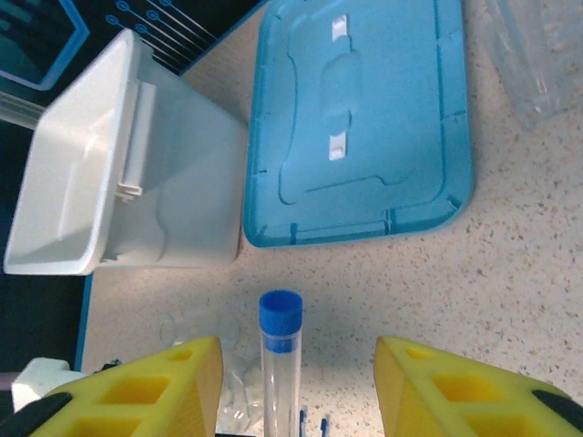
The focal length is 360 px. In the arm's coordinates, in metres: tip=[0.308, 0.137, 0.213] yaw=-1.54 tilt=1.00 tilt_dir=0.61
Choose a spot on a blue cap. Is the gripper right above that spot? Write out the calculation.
Blue cap: pixel (280, 305)
Going straight down, the gripper lands at: (495, 343)
Error right in the picture ≈ -0.022 m
Error up in the picture ≈ 0.016 m
Picture right, in the arm's axes = (cos(yaw), sin(yaw)) = (cos(-1.54), sin(-1.54)) = (0.031, -1.000)
Picture up, in the arm's axes = (-sin(yaw), cos(yaw)) = (1.000, 0.031)
Move = error right × picture right + error up × picture up = -0.022 × (0.031, -1.000) + 0.016 × (1.000, 0.031) = (0.015, 0.022) m
Target = tip + move = (0.308, 0.137) + (0.015, 0.022) = (0.323, 0.159) m
Distance to move = √(0.015² + 0.022²) = 0.027 m
Lined up (within 0.02 m)? 0.027 ≥ 0.02, so no
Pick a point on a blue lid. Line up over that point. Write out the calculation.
Blue lid: pixel (361, 145)
Going straight down, the gripper lands at: (495, 343)
Error right in the picture ≈ -0.082 m
Error up in the picture ≈ 0.178 m
Picture right, in the arm's axes = (cos(yaw), sin(yaw)) = (cos(-1.54), sin(-1.54)) = (0.031, -1.000)
Picture up, in the arm's axes = (-sin(yaw), cos(yaw)) = (1.000, 0.031)
Move = error right × picture right + error up × picture up = -0.082 × (0.031, -1.000) + 0.178 × (1.000, 0.031) = (0.175, 0.088) m
Target = tip + move = (0.308, 0.137) + (0.175, 0.088) = (0.483, 0.225) m
Distance to move = √(0.175² + 0.088²) = 0.196 m
Lined up before moving (within 0.02 m)? 0.196 ≥ 0.02, so no
